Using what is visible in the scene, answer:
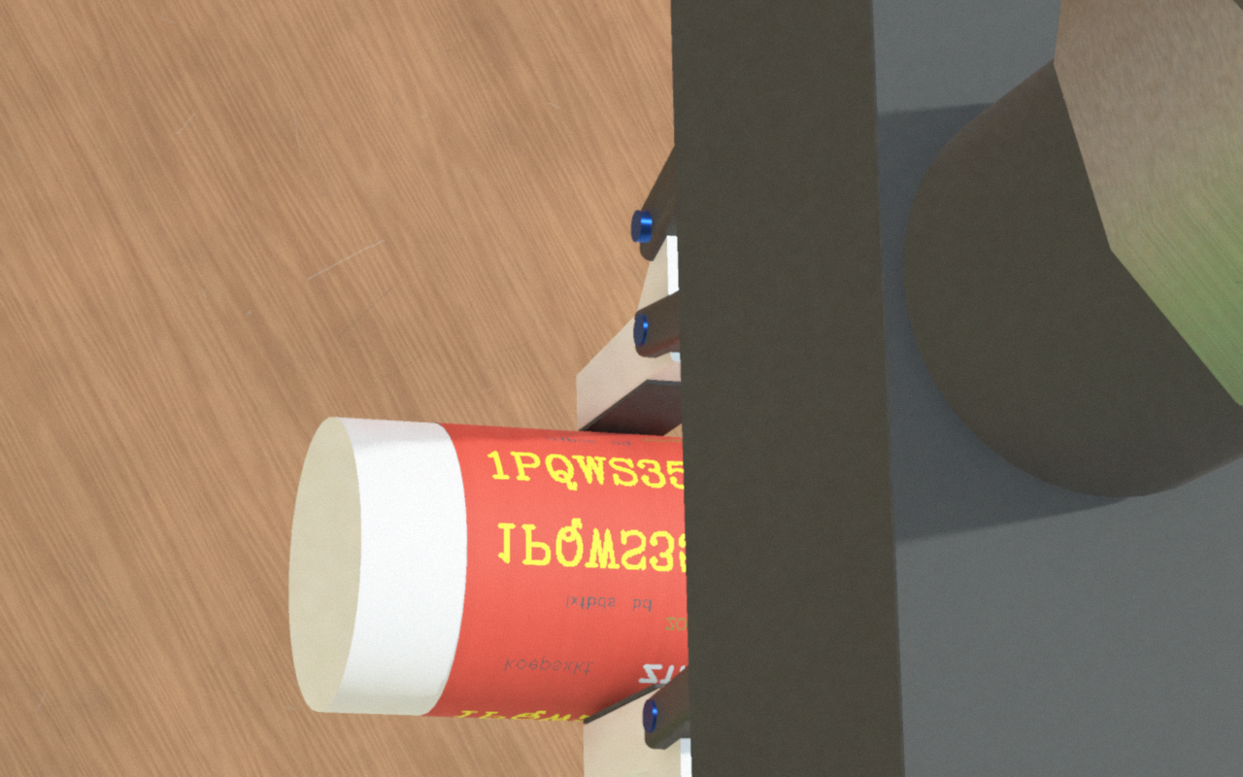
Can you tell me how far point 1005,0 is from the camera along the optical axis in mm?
388

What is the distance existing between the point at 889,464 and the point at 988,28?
0.051 meters

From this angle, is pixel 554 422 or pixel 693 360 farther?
pixel 554 422

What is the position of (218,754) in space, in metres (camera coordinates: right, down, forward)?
(-0.169, 0.153, 1.494)

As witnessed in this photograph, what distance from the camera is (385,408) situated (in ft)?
4.900

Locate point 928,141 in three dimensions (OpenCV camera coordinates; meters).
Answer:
(0.033, -0.026, 0.381)

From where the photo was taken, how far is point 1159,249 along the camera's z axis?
297mm

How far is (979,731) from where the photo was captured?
0.366 meters

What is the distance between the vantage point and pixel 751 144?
1.361 feet

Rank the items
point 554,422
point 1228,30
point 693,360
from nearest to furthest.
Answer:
1. point 1228,30
2. point 693,360
3. point 554,422

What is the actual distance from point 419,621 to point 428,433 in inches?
1.13

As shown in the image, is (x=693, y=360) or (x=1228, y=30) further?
(x=693, y=360)

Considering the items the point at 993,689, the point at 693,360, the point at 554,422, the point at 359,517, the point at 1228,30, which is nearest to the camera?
the point at 1228,30

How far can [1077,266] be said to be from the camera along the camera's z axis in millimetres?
338

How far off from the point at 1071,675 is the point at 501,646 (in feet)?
0.465

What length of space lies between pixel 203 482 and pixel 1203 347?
1214mm

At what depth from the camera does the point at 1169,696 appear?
0.374 metres

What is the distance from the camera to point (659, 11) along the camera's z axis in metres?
1.493

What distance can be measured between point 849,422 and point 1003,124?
4.1cm

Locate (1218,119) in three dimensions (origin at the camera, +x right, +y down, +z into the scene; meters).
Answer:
(0.047, -0.021, 0.283)

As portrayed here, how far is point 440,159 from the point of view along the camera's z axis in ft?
4.900

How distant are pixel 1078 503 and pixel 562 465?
14.1 cm
